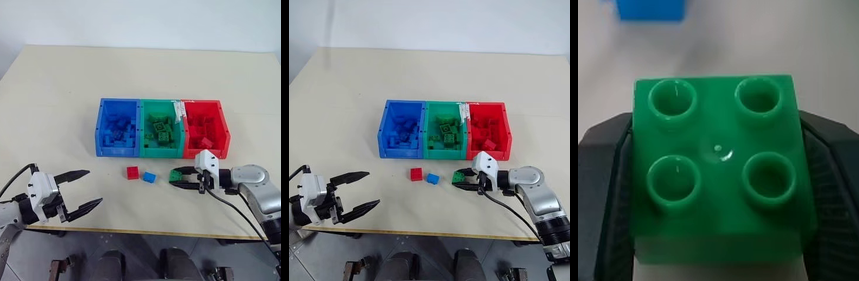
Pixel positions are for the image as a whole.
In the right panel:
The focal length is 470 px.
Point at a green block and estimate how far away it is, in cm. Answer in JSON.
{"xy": [721, 169], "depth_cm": 8.1}
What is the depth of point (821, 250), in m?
0.074
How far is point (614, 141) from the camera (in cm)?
7.9
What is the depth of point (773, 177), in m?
0.080
